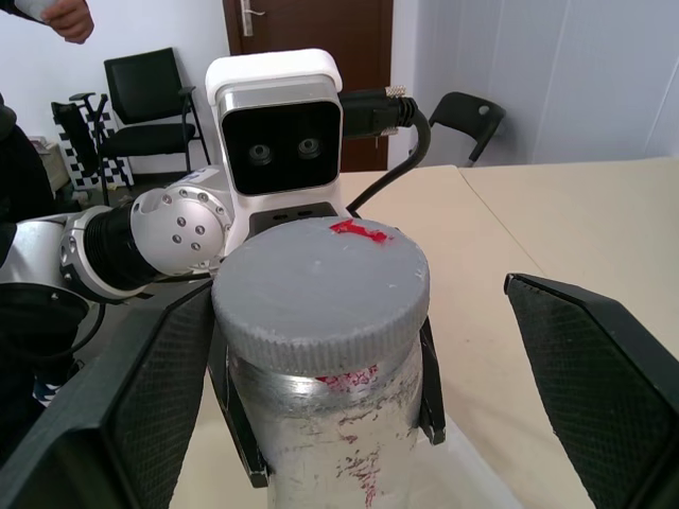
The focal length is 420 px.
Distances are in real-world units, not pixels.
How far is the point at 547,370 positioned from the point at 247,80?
12.2 cm

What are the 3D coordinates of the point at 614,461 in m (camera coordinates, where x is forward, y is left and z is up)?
(0.066, -0.045, -0.033)

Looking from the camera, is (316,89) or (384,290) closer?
(384,290)

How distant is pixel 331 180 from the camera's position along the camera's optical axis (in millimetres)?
170

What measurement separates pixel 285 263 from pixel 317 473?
4.9 cm

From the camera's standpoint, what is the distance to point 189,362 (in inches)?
3.08

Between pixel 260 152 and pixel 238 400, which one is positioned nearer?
pixel 238 400

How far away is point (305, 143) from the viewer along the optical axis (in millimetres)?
151

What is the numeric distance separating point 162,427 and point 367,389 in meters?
0.039

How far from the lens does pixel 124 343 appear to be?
0.067 meters

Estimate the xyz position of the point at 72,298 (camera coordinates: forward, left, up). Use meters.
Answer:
(0.268, 0.167, -0.029)

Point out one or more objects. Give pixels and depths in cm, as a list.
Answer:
- grey lid [317,285]: 8.7 cm

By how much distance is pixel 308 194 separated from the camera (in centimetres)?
17.1

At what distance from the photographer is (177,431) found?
73mm

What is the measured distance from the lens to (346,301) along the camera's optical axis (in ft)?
0.269

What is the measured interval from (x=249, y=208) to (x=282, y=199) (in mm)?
14

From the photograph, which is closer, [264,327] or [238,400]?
[264,327]

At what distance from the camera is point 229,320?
0.268 ft
